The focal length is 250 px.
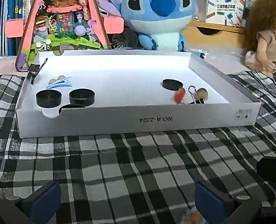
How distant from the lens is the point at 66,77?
0.387 metres

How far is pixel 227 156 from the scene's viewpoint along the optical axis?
252 millimetres

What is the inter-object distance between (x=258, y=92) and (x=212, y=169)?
22.5 cm

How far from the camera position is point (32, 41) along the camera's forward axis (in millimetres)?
418

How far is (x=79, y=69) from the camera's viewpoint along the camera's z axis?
420 millimetres

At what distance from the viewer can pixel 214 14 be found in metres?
0.595

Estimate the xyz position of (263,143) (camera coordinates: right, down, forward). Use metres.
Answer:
(0.156, 0.038, 0.282)

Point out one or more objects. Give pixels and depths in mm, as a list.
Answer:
- black binder clip (35,68): 343 mm
- shallow white box (137,122): 269 mm
- pink triangular dollhouse (63,6): 408 mm
- blue plush (160,9): 437 mm
- brown disc (203,95): 365 mm
- blue hair clip (58,82): 353 mm

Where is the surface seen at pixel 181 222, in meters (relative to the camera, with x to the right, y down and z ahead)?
(0.033, 0.082, 0.173)

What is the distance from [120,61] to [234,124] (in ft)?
0.788

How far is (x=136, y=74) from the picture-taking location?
0.428 m

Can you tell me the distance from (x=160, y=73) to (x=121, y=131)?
20.9 centimetres

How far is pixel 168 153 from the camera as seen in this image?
0.250 m

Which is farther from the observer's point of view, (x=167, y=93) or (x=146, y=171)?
(x=167, y=93)

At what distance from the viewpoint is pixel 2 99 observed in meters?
0.302

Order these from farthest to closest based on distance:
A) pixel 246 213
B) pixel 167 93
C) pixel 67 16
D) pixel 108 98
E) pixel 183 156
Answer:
pixel 67 16, pixel 167 93, pixel 108 98, pixel 183 156, pixel 246 213

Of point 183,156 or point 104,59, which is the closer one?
point 183,156

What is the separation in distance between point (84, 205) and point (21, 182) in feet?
0.190
